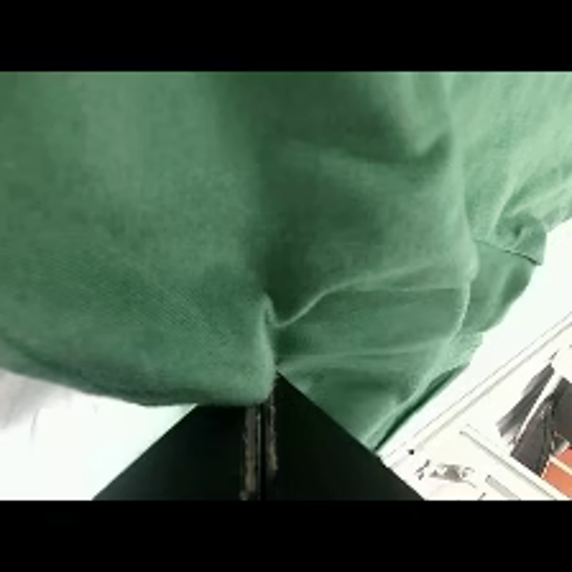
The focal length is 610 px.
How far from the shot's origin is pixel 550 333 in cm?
45.8
